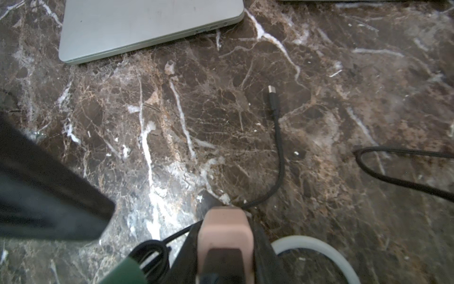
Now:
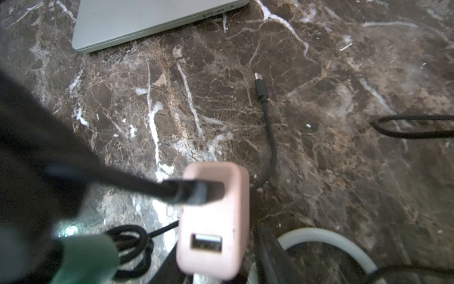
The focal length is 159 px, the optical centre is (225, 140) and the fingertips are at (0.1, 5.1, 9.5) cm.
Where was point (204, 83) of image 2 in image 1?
[197, 104]
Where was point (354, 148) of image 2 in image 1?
[337, 177]
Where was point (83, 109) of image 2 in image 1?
[74, 125]
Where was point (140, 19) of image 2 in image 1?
[131, 31]
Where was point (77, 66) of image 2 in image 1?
[65, 77]
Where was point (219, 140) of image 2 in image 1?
[211, 164]
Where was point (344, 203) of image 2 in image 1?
[326, 229]
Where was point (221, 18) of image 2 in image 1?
[214, 34]
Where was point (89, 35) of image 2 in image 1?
[77, 46]
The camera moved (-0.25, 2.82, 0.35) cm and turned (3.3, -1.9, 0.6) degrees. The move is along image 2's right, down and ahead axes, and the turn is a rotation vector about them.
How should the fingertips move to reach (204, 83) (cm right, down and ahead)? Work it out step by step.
In image 1: (197, 104)
Lens distortion: small
Without the rotation = (197, 104) rotated by (-3.3, 1.9, -0.6) degrees = (202, 114)
Shift in y = 114 - 83 = 31 px
Pixels from centre = 114 - 140 = -26 px
Depth = (focal length × move down - pixels from centre × move ahead) / shift = (159 × 2.82 - (-26) × 0.35) / 31 = (448.38 - (-9.1)) / 31 = 457.48 / 31 = 14.8 cm
Right of the camera ≈ -2.0 cm
Down from the camera ≈ -4.9 cm
Offset = (right, down, depth) - fingertips = (-2.0, -4.9, 14.8) - (0.1, 5.1, 9.5) = (-2.1, -10.0, 5.3) cm
Would the fingertips close on that exact spot? no
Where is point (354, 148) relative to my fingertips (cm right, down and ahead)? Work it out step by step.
In image 1: (337, 177)
Lens distortion: small
Without the rotation = (337, 177) rotated by (-3.3, 1.9, -0.6) degrees = (347, 187)
Shift in y = 187 - 148 = 39 px
Pixels from centre = 187 - 140 = 47 px
Depth = (focal length × move down - pixels from centre × move ahead) / shift = (159 × 2.82 - 47 × 0.35) / 39 = (448.38 - 16.45) / 39 = 431.93 / 39 = 11.1 cm
Right of the camera = (x - centre x) × depth / focal length = (354 - 225) × 11.1 / 159 = 9.0 cm
Down from the camera = (y - centre y) × depth / focal length = (148 - 140) × 11.1 / 159 = 0.6 cm
Offset = (right, down, depth) - fingertips = (9.0, 0.6, 11.1) - (0.1, 5.1, 9.5) = (8.9, -4.5, 1.6) cm
Would the fingertips close on that exact spot? no
